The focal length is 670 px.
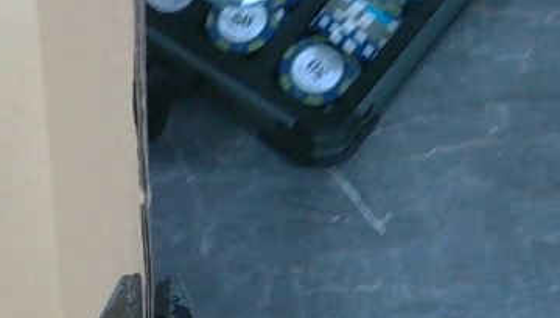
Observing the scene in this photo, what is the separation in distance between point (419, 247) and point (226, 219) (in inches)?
4.31

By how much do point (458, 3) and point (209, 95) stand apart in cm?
14.8

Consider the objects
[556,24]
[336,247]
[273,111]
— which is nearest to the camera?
[273,111]

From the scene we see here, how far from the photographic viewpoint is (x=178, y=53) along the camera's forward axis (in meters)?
0.378

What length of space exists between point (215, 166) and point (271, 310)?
95 millimetres

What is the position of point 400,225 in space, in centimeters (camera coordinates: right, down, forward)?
(6.6, 3.8, 39.5)

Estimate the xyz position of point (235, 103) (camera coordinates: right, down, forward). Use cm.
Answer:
(-2.6, -3.0, 38.0)

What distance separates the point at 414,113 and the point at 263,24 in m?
0.107

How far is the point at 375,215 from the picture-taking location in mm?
398

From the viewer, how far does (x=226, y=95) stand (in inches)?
14.98

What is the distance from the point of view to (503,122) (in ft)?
1.368

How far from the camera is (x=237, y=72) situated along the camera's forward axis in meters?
0.373

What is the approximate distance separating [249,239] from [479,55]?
0.580 ft

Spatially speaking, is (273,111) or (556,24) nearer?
(273,111)

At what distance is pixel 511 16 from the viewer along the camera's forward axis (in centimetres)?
44.3

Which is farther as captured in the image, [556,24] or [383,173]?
[556,24]

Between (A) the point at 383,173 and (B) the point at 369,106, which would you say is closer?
(B) the point at 369,106

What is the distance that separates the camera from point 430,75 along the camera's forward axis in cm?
43.0

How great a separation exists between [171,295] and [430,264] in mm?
281

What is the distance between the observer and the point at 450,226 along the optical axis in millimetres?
394

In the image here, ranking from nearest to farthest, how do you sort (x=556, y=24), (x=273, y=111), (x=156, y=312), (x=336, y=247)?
(x=156, y=312)
(x=273, y=111)
(x=336, y=247)
(x=556, y=24)

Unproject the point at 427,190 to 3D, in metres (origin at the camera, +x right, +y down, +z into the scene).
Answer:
(0.081, 0.019, 0.402)

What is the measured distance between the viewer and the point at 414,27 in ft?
1.252
